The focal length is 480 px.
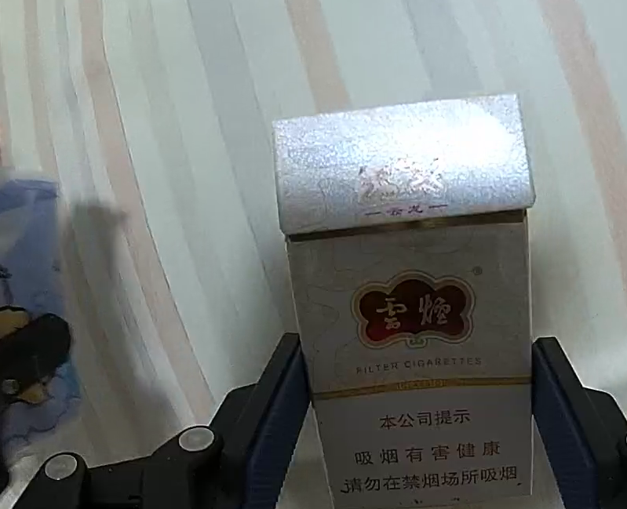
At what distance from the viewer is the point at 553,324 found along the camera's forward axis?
14.3 centimetres

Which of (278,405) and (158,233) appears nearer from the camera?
(278,405)

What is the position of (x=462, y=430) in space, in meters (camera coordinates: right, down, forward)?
(0.035, 0.044, 0.108)

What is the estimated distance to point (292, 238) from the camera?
0.107 metres

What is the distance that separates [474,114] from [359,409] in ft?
0.242

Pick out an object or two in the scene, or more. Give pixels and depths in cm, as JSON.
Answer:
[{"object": "white cigarette box", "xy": [413, 318], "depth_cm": 10.6}]

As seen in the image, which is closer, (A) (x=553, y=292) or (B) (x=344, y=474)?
(B) (x=344, y=474)

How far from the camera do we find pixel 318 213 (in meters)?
0.104

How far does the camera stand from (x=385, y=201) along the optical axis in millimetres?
101

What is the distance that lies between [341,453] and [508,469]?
0.043 m

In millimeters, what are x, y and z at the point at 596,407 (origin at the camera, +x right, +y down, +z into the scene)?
(53, 31, 78)

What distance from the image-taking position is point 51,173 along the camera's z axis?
197 mm

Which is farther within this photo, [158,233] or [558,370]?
[158,233]

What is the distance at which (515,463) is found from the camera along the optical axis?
107 mm

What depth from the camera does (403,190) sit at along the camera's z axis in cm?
9.9

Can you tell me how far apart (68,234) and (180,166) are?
7.1cm

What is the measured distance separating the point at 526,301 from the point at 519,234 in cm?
1.6

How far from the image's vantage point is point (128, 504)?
0.229 feet
